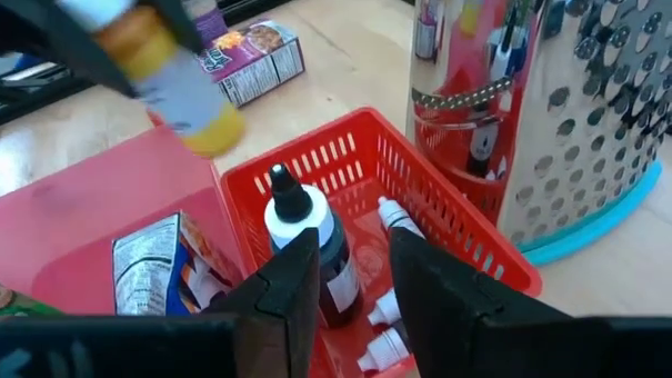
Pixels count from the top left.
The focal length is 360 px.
Ignoring left and right, is the metal grater up or down from the small red basket at pixel (354, 159) in the picture? up
Distance check: which is farther from the gripper's fingertips, the white label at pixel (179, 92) or the small dark bottle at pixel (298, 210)? white label
Does the metal grater need moving right or left to be centred horizontally in the frame? left
If the robot picked up the metal grater and carried it to the small red basket at pixel (354, 159), would that object end up farther from the camera or closer to it than where it started? farther
